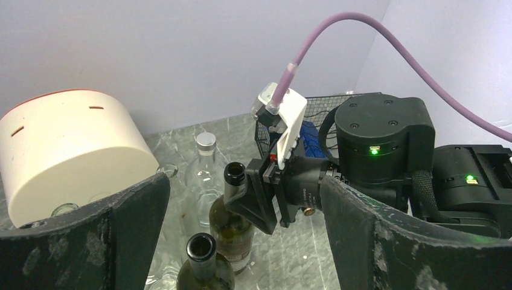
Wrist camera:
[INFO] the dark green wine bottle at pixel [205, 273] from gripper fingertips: 7.0 inches
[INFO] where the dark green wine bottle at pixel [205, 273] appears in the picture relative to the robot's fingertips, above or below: below
